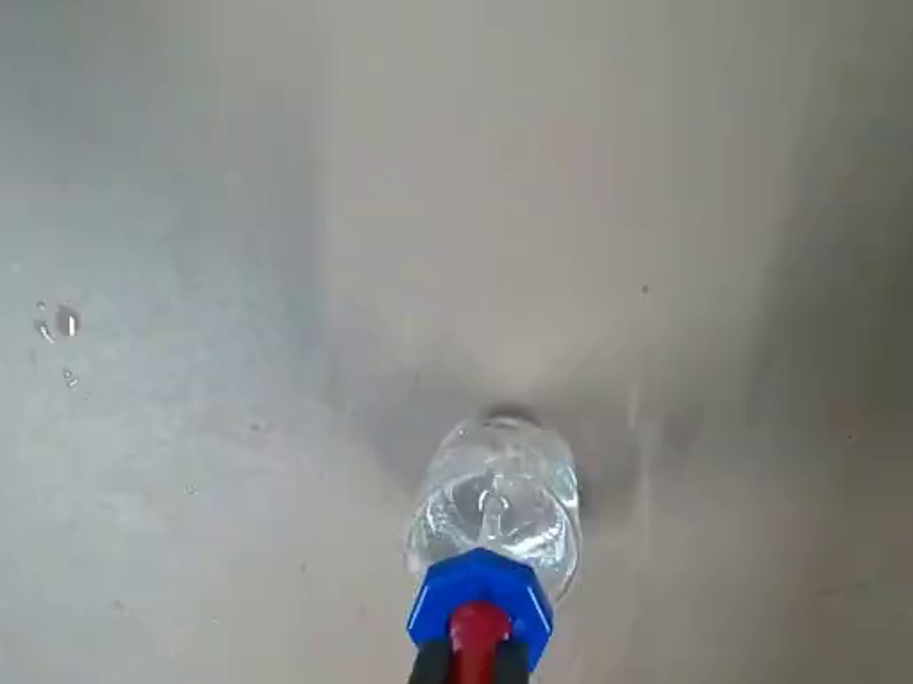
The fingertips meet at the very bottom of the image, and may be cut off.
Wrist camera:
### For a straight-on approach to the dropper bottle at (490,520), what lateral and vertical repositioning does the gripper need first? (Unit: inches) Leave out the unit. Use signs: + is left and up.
(-0.1, 1.0)

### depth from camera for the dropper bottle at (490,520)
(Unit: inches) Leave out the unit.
7.8

